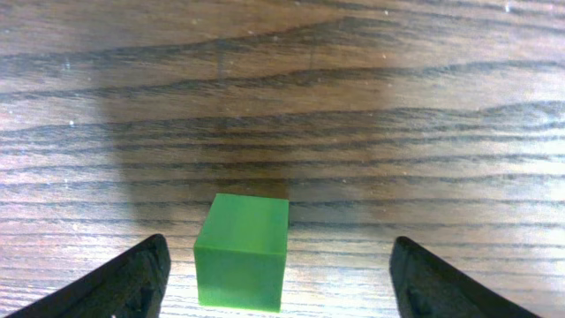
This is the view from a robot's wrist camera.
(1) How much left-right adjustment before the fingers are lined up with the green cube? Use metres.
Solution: left by 0.011 meters
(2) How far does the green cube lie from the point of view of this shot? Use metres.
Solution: 0.079 meters
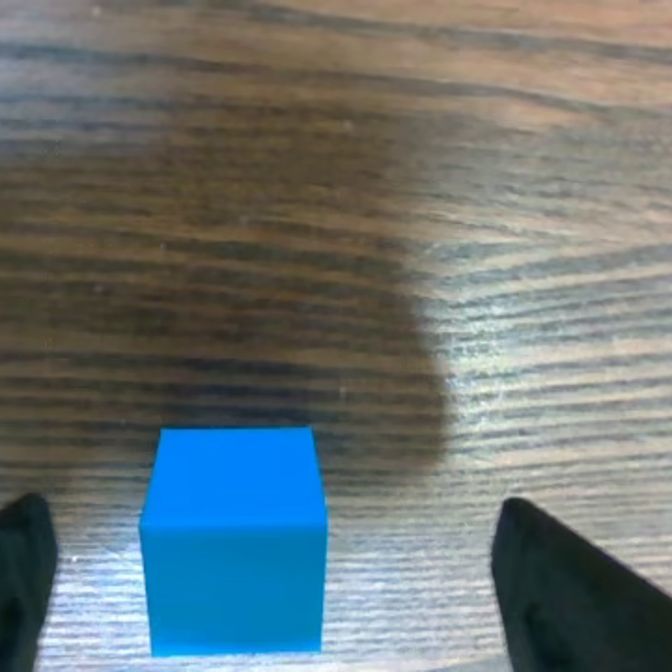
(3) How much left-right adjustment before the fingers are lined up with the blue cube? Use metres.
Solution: left by 0.006 meters
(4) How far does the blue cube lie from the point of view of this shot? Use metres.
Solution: 0.083 meters
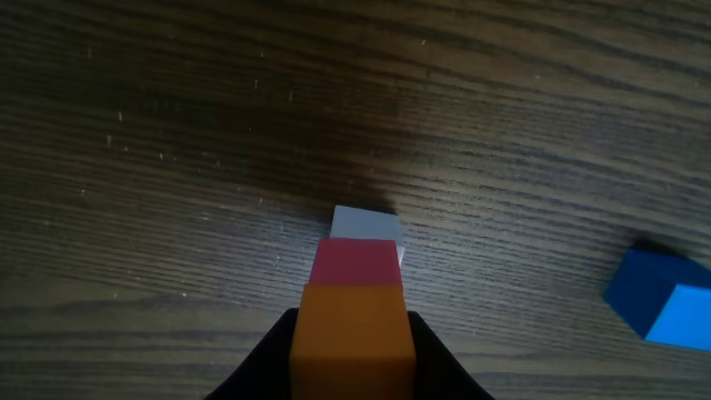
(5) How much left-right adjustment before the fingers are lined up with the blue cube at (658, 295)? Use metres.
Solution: right by 0.110 meters
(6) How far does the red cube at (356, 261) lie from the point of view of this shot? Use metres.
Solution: 0.105 meters
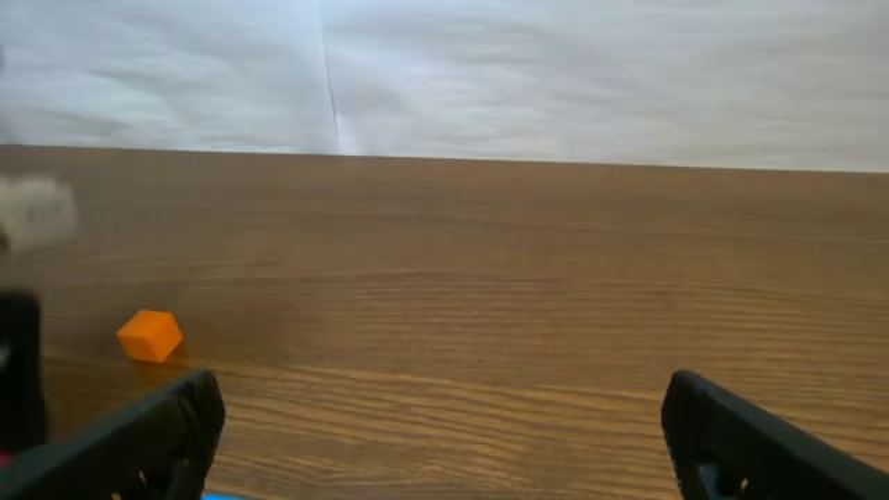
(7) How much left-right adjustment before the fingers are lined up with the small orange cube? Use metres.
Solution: left by 0.214 meters
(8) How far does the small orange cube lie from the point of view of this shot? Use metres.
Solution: 0.322 meters
